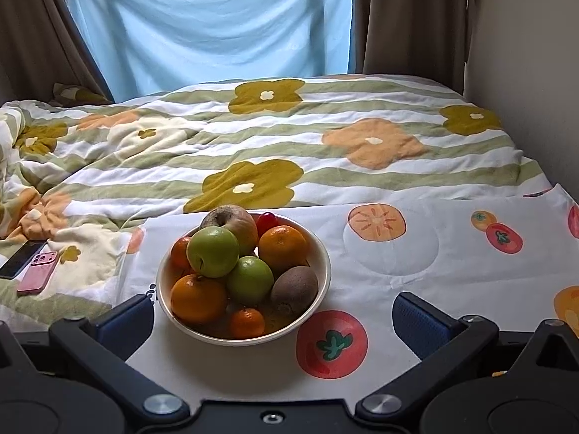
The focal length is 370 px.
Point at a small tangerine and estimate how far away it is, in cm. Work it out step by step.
Pixel: (247, 324)
Endpoints: (228, 323), (264, 323)
Span in pixels = 264 - 228 = 36 px
Actual span ≈ 3.6 cm
Depth = focal length · actual span / span in pixels = 370 · 3.6 / 36 = 37.0 cm
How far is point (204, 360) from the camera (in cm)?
36.8
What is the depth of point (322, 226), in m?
0.516
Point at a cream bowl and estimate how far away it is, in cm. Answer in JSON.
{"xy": [319, 296], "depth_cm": 37.9}
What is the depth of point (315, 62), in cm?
165.8
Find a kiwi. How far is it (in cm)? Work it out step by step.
Pixel: (295, 289)
Endpoints: (279, 276), (312, 303)
Span in pixels = √((312 - 279)² + (303 - 276)²) = 43 px
Actual span ≈ 4.5 cm
Depth = focal length · actual span / span in pixels = 370 · 4.5 / 43 = 38.7 cm
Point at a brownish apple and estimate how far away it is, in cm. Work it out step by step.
Pixel: (231, 221)
Endpoints: (209, 212), (257, 240)
Span in pixels = √((257 - 209)² + (240 - 212)²) = 56 px
Actual span ≈ 6.8 cm
Depth = focal length · actual span / span in pixels = 370 · 6.8 / 56 = 44.9 cm
